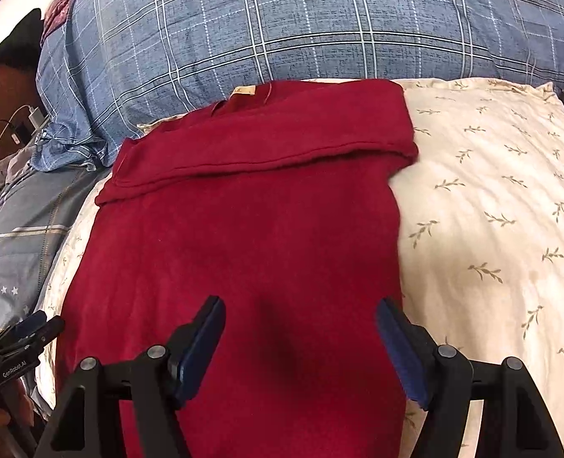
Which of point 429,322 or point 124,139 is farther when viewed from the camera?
point 124,139

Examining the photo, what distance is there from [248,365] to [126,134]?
514 mm

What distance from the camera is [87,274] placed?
0.23 m

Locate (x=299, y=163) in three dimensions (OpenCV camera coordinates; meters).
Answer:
(0.015, -0.057, 0.219)

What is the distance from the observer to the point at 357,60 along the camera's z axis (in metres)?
0.30

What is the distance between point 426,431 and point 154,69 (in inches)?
20.38

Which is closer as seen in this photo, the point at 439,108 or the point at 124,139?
the point at 439,108

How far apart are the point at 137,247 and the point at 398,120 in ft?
0.90

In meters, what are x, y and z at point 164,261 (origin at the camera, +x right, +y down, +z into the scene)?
(-0.100, 0.027, 0.201)

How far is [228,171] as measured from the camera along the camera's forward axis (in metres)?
0.24

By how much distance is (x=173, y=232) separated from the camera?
0.717 ft

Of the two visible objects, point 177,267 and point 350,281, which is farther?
point 177,267

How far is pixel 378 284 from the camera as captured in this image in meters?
0.14

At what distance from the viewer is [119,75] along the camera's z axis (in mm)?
349

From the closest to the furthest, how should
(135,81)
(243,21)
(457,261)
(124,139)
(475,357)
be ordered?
(475,357)
(457,261)
(243,21)
(135,81)
(124,139)

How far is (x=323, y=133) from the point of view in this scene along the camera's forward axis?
216mm

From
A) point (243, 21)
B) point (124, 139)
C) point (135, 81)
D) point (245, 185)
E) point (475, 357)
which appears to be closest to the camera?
point (475, 357)

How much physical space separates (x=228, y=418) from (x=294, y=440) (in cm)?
4.1

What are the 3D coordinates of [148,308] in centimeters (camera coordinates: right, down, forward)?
(-10.7, 6.3, 17.8)

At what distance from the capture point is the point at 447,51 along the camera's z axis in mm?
248

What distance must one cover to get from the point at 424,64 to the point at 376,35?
8.3cm

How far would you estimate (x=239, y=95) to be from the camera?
0.34 m

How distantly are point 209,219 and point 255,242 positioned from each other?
0.177 feet
